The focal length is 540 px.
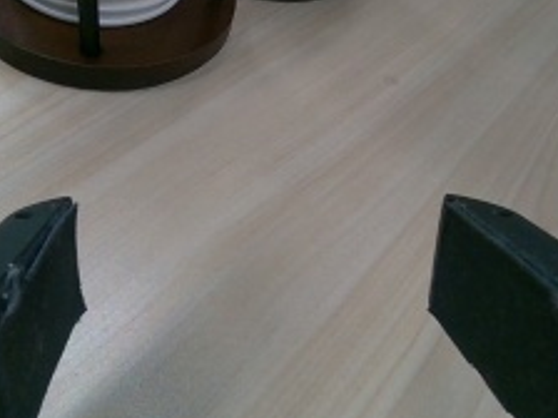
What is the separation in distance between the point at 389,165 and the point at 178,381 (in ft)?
0.370

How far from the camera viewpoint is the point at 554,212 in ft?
0.710

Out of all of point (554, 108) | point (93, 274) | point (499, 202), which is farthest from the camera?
point (554, 108)

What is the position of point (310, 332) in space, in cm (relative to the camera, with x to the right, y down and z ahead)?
(0.8, 3.5, 15.6)

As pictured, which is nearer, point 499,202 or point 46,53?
point 46,53

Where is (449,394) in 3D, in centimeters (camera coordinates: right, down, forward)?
(4.7, 5.1, 15.9)

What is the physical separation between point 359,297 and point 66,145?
0.104 metres

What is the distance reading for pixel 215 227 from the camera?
0.547 ft

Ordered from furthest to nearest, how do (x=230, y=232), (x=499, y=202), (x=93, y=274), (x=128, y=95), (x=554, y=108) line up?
1. (x=554, y=108)
2. (x=499, y=202)
3. (x=128, y=95)
4. (x=230, y=232)
5. (x=93, y=274)

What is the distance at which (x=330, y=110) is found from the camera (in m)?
0.214

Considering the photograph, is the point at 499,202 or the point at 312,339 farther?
the point at 499,202

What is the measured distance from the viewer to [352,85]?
22.7 cm

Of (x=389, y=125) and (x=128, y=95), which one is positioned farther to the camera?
(x=389, y=125)

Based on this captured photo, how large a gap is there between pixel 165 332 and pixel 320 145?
9.3 centimetres

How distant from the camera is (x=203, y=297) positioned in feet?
0.500

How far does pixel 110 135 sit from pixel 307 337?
0.297 ft

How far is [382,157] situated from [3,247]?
0.509 ft

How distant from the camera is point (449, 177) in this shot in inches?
8.31

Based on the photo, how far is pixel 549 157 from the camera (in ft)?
0.771

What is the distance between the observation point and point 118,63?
0.180 meters

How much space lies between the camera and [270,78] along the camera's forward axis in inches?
8.47

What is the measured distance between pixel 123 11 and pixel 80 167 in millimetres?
61

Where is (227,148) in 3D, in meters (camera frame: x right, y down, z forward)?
(-0.018, -0.021, 0.187)
